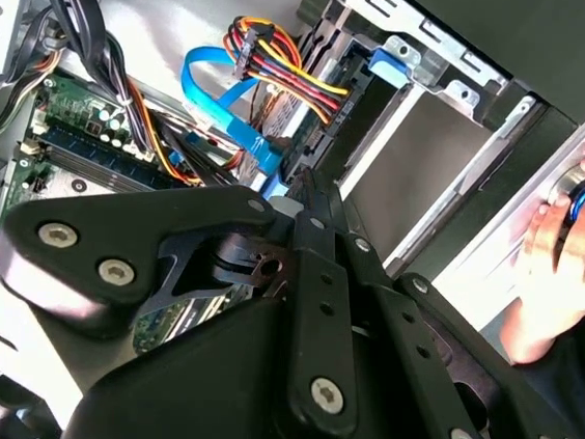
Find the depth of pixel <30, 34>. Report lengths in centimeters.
Approximately 22.1 cm.
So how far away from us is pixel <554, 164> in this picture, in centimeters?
39.0 cm from the camera.
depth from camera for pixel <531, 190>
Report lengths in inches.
That's 15.9 in.
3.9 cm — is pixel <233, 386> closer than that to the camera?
no
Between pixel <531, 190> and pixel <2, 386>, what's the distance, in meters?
About 0.498 m.
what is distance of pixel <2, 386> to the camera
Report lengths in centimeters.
The depth is 31.7 cm.
